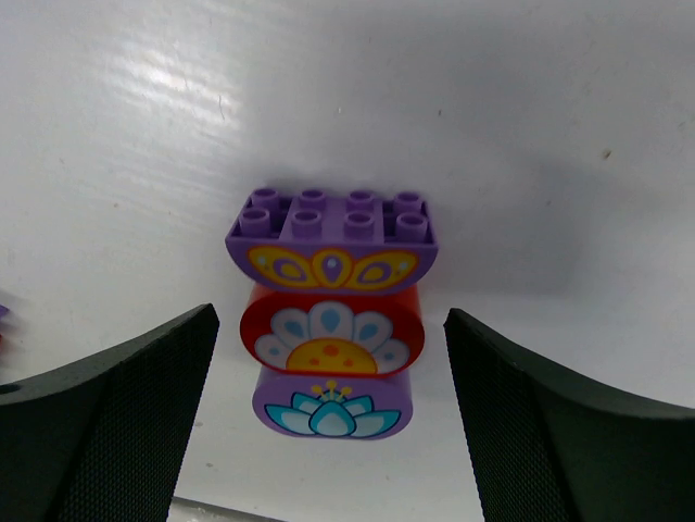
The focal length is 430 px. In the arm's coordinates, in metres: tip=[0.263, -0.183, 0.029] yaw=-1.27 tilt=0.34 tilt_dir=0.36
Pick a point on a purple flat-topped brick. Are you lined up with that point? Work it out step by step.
Purple flat-topped brick: at (324, 238)
Where the gripper would land: (329, 314)
Error right in the image ≈ 0.000 m
Error up in the image ≈ 0.033 m
Image right, in the arm's axes = (cos(yaw), sin(yaw)) = (cos(-1.27), sin(-1.27)) = (0.296, -0.955)
Image up, in the arm's axes = (-sin(yaw), cos(yaw)) = (0.955, 0.296)
Move = error right × image right + error up × image up = 0.000 × (0.296, -0.955) + 0.033 × (0.955, 0.296) = (0.032, 0.010) m
Goal = tip + move = (0.263, -0.183) + (0.032, 0.010) = (0.295, -0.173) m
Length of the move = √(0.032² + 0.010²) = 0.034 m
Lined up (within 0.02 m)? 0.034 ≥ 0.02, so no
